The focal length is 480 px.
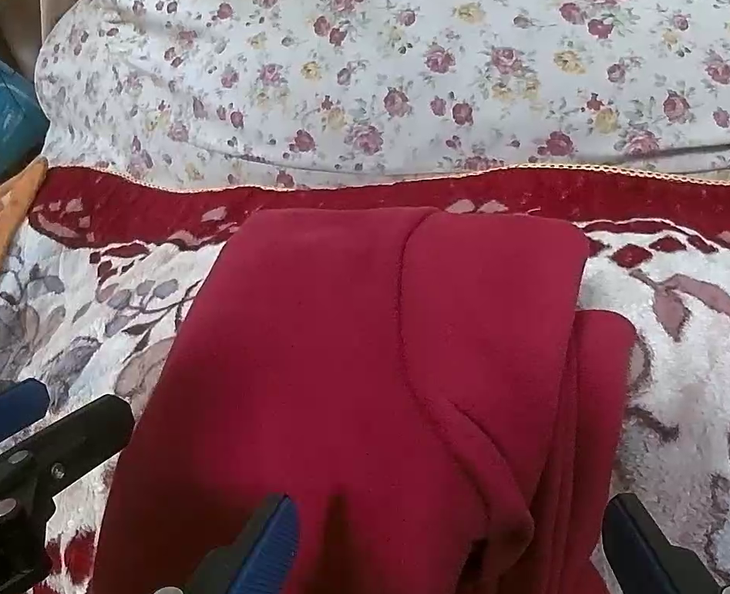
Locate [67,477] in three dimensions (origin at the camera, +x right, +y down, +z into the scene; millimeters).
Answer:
(-91, 47, 114)

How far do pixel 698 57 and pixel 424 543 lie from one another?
44.1 centimetres

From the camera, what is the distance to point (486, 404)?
136mm

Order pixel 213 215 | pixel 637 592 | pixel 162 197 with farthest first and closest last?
1. pixel 162 197
2. pixel 213 215
3. pixel 637 592

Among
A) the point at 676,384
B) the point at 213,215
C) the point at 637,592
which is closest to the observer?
the point at 637,592

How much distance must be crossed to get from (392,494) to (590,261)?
218 mm

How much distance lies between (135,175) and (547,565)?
0.68 m

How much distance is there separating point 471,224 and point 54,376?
328 millimetres

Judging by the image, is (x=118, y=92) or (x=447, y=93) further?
(x=118, y=92)

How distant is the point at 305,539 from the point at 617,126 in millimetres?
399

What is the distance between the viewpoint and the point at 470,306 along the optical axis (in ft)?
0.55

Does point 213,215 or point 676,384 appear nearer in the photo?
point 676,384

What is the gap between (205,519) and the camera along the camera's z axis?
151 mm

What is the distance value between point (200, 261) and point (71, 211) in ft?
0.93

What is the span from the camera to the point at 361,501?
0.420 ft

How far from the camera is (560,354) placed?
14.5cm

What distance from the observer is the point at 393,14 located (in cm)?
41.3

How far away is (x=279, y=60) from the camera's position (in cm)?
48.7

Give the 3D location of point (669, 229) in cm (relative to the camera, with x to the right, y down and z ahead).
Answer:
(21.1, -5.6, 28.6)

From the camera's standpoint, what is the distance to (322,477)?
0.460 feet

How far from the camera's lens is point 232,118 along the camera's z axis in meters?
0.52

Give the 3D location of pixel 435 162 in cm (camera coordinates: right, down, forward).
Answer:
(6.5, -13.2, 44.5)

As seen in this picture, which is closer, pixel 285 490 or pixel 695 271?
pixel 285 490
